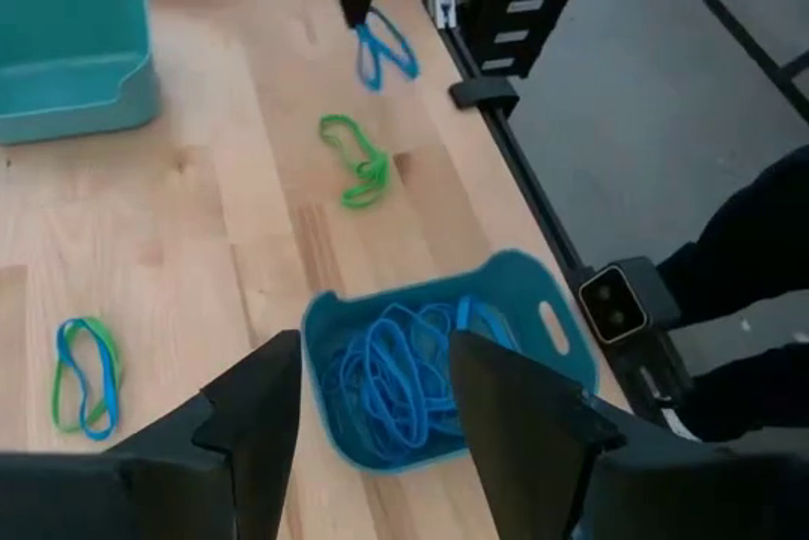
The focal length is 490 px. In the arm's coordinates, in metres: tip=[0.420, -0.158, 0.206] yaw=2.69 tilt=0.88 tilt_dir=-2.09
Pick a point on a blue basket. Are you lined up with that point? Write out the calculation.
Blue basket: pixel (53, 72)
Spot straight below the gripper: (326, 482)
Offset right in the picture ≈ -0.235 m
Offset up in the picture ≈ 0.319 m
Picture right, in the arm's axes = (cos(yaw), sin(yaw)) = (cos(2.69), sin(2.69)) = (-0.900, 0.436)
Picture up, in the arm's axes = (-sin(yaw), cos(yaw)) = (-0.436, -0.900)
Move = offset right × picture right + offset up × picture up = -0.235 × (-0.900, 0.436) + 0.319 × (-0.436, -0.900) = (0.072, -0.390) m
New position = tip + move = (0.420, -0.158) + (0.072, -0.390) = (0.492, -0.548) m
Distance to move = √(0.072² + (-0.390)²) = 0.397 m
Lined up (within 0.02 m)? 0.397 ≥ 0.02, so no
